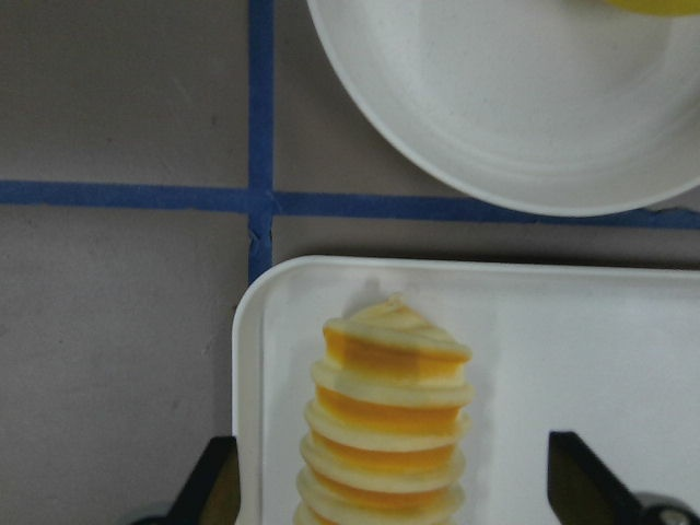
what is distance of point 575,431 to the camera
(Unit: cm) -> Its depth is about 22.6 centimetres.
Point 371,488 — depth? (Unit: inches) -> Roughly 7.2 inches.
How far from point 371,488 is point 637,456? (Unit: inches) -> Around 5.1 inches.
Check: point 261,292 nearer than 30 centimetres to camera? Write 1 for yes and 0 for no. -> 1
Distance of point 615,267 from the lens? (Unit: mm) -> Point 615,267 sits about 216 millimetres away.
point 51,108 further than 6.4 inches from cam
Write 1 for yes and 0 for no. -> 1
